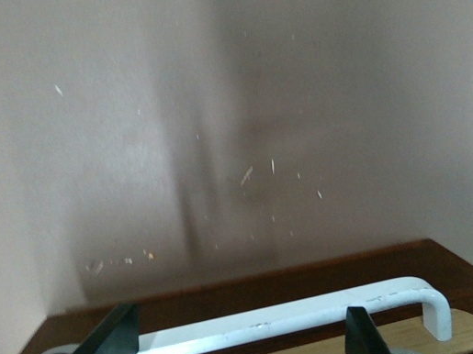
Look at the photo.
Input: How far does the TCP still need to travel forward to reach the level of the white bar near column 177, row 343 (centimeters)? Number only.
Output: 1.6
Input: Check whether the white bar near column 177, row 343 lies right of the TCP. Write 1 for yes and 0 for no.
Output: 0
